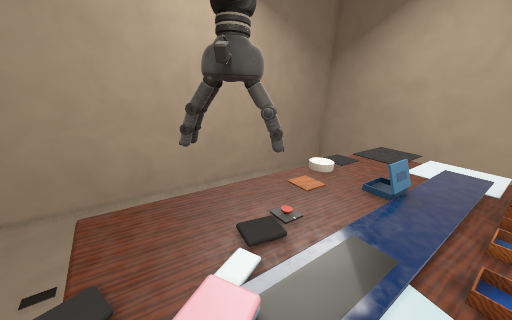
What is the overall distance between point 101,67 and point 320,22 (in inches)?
116.19

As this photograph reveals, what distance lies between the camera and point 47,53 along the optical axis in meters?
1.63

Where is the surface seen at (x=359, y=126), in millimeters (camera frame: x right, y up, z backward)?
(1626, 526, -3282)

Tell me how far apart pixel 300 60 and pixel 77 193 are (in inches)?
125.30

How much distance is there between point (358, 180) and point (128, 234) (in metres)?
1.08

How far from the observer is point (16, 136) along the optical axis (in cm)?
165.6

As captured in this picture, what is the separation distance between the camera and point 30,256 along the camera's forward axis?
1483 mm

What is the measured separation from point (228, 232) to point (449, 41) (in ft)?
10.43

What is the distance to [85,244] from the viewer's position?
59.8 cm

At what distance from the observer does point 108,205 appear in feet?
7.08

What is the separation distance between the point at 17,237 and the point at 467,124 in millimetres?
4385

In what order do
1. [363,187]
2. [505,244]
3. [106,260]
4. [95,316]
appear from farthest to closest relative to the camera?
[363,187] > [505,244] > [106,260] > [95,316]

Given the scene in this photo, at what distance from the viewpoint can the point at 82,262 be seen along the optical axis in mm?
537

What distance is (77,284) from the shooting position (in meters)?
0.48

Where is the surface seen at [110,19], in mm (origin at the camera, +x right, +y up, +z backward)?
(-1244, 1201, -1786)

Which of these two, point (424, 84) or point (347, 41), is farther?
point (347, 41)

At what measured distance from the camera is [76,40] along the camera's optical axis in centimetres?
170.3

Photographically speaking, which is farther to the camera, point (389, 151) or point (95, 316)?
point (389, 151)

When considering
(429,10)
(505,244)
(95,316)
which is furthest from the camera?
(429,10)

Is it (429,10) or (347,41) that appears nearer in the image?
(429,10)

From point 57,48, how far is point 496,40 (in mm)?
3961

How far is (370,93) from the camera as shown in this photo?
3.08 meters

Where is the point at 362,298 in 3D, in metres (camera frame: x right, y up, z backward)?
(0.235, -0.305, -0.460)
